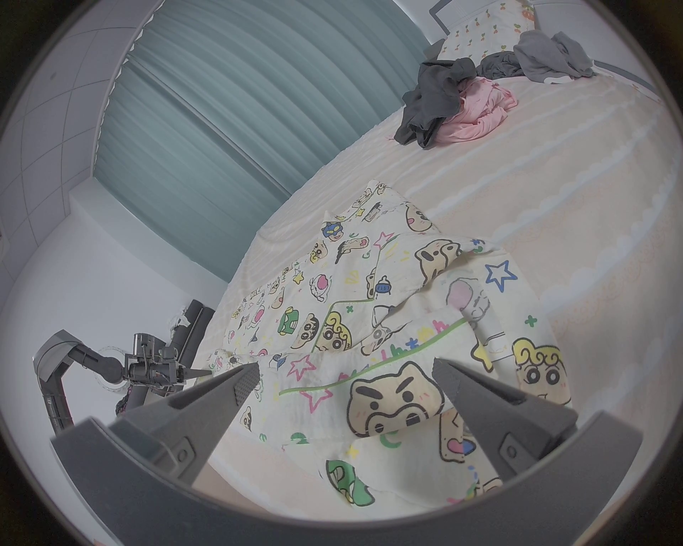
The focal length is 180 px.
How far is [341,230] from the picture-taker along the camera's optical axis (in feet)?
1.08

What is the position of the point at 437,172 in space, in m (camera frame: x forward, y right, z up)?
(0.244, 0.150, 0.157)

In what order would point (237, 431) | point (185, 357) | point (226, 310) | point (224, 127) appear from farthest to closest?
point (185, 357)
point (224, 127)
point (226, 310)
point (237, 431)

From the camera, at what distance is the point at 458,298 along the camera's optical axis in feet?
0.41

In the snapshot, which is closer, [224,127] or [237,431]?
[237,431]

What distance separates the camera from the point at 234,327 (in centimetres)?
46.0

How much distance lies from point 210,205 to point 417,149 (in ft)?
6.41

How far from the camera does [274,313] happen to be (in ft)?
1.07

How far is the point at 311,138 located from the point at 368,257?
1.46 metres

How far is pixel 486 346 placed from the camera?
93 millimetres

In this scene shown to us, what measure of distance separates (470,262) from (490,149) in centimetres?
21.2

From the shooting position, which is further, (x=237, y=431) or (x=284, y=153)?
(x=284, y=153)

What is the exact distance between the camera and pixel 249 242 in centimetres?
191.4

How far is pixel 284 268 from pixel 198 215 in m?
1.89

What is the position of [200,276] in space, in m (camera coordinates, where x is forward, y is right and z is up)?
(2.040, -1.837, -0.041)

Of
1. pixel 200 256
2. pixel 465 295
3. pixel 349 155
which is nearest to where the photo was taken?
pixel 465 295

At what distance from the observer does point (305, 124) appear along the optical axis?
114.6cm

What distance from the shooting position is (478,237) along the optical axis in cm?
14.7

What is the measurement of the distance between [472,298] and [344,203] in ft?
1.22

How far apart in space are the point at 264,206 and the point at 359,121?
1.12 meters

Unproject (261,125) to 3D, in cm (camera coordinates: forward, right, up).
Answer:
(112.2, -62.1, 115.0)

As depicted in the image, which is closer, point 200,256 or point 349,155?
point 349,155

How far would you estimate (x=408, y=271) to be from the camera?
0.519 ft
